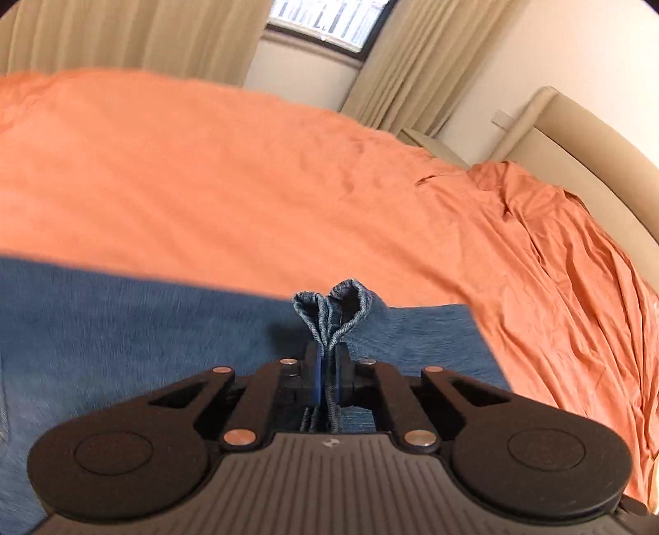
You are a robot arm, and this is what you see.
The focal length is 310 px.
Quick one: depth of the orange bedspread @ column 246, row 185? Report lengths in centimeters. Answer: 34.6
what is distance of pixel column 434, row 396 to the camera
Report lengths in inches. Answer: 3.3
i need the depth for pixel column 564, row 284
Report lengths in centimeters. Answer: 61.1
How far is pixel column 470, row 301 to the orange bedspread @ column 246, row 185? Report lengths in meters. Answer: 0.303
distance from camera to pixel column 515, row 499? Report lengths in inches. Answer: 1.5
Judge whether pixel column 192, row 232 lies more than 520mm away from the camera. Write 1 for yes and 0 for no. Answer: 0
